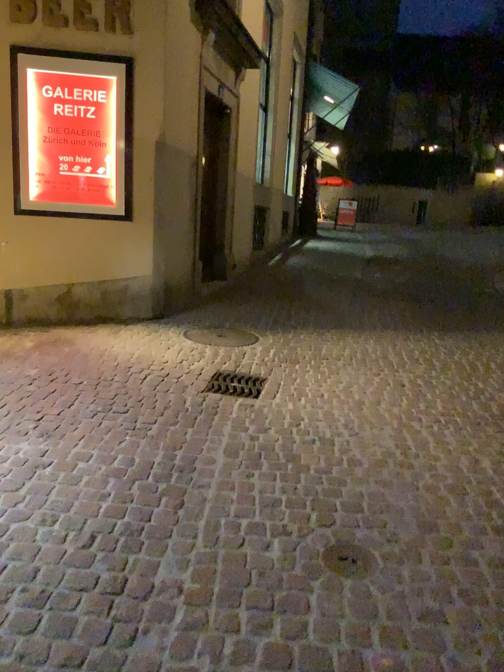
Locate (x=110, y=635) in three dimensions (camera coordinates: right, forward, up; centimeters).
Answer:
(-41, 164, -90)

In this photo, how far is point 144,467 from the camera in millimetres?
2645

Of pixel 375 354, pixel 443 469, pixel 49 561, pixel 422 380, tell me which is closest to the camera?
pixel 49 561

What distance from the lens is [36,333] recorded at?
4883 millimetres

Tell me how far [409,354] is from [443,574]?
9.81 ft

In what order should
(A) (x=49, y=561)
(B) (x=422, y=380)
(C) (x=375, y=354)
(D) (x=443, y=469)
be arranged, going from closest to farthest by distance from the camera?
1. (A) (x=49, y=561)
2. (D) (x=443, y=469)
3. (B) (x=422, y=380)
4. (C) (x=375, y=354)

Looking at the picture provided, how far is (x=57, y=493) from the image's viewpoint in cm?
234

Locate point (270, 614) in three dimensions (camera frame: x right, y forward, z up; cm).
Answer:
(6, 177, -91)

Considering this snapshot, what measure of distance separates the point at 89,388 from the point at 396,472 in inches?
78.6

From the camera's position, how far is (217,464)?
2.74 meters

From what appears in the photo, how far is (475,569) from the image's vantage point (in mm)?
2027

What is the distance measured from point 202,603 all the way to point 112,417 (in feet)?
5.15

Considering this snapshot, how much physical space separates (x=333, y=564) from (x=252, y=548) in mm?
306

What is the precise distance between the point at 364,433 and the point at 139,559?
1616mm

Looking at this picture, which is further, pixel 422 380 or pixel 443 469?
pixel 422 380

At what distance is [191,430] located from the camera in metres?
3.12

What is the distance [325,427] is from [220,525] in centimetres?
118

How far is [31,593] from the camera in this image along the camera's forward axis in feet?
5.81

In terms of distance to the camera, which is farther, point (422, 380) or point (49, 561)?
point (422, 380)

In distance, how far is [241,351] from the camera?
4719 millimetres

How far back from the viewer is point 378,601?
1.85 meters

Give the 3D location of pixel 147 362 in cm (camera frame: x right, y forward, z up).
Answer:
(-80, 427, -26)
